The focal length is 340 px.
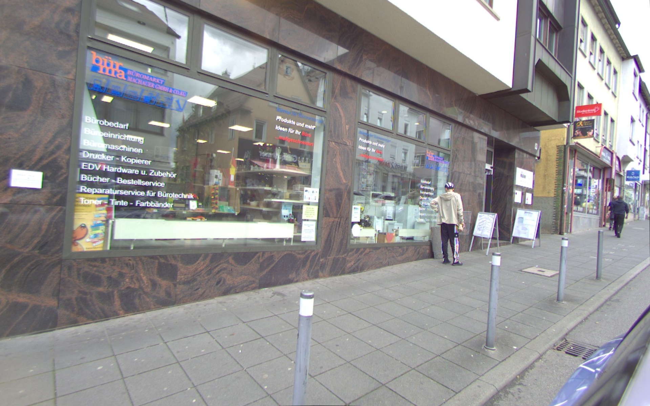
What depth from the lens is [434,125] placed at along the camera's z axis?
8.56m

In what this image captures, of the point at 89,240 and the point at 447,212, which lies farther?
the point at 447,212

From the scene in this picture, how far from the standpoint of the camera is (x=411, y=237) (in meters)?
8.20

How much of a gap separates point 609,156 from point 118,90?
21.3m

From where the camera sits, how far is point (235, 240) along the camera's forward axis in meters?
5.16

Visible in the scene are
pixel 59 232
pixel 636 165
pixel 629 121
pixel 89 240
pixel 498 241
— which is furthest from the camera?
pixel 636 165

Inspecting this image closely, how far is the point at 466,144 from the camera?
8.35 m

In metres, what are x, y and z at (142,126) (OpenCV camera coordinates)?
(-5.99, -2.35, 11.32)

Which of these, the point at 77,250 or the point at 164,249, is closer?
the point at 77,250

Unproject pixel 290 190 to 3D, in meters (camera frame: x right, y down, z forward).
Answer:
(-0.54, -0.16, 6.11)

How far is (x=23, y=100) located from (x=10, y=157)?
1.68 ft

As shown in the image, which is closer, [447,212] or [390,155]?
[447,212]

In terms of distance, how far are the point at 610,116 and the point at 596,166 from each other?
8.93 feet

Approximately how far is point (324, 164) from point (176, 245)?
2.48 metres

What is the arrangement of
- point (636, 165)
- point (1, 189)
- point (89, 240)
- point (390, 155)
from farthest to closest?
point (636, 165) > point (390, 155) > point (89, 240) > point (1, 189)

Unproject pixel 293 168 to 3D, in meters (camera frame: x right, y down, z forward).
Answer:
(-0.46, -0.50, 5.78)

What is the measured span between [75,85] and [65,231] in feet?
4.55

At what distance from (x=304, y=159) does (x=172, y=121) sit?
2547 millimetres

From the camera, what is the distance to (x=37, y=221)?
3150 millimetres

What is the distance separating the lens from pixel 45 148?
320 centimetres

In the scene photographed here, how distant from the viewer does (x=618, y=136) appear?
770 inches

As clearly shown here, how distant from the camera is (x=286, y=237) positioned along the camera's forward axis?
5.22m

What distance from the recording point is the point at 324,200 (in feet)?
17.9
